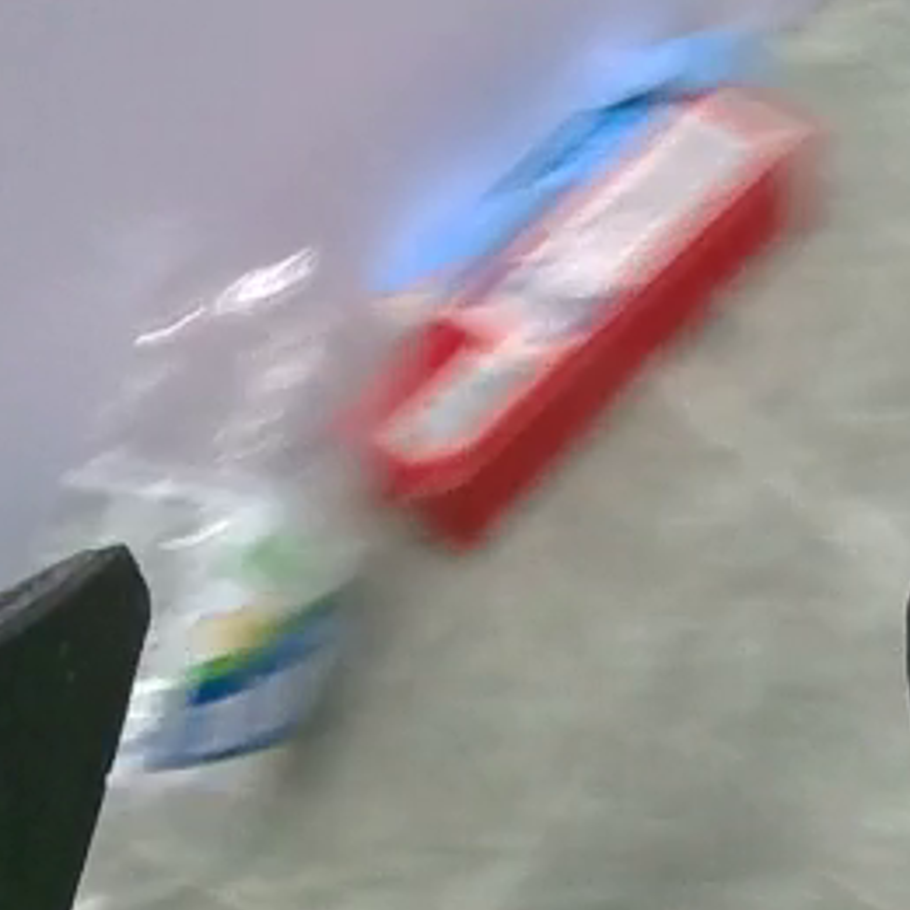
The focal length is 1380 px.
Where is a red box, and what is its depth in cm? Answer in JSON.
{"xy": [526, 355], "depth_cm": 42.1}
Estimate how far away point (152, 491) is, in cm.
34.7
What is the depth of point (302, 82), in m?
0.39
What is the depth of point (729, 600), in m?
0.41
